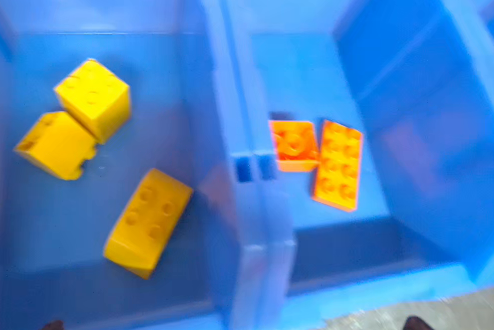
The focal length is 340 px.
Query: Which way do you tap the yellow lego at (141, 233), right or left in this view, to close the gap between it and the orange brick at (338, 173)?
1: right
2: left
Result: 1
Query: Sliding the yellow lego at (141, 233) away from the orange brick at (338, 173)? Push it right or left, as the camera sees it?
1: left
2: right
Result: 1
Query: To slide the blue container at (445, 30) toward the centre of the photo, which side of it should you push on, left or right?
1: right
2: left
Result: 1
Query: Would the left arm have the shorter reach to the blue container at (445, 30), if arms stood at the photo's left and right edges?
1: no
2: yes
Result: 1
